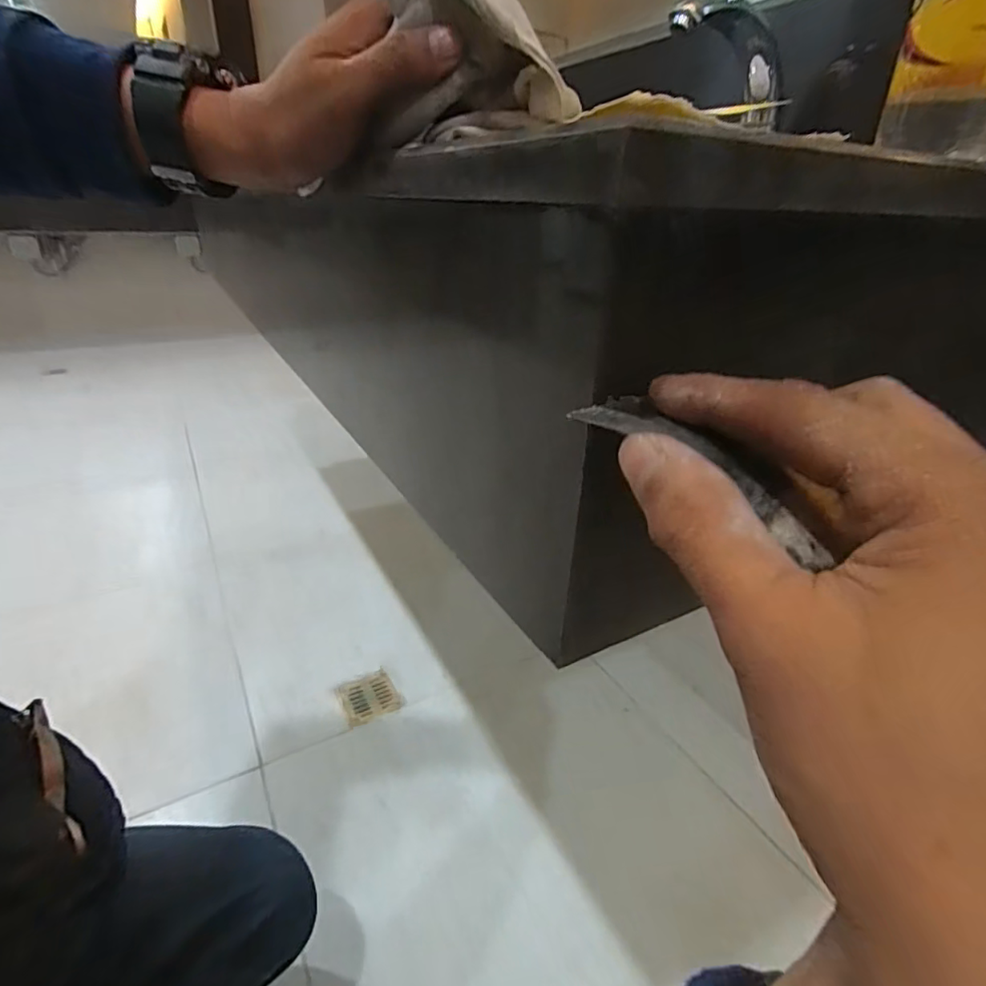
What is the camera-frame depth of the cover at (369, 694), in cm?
98.1
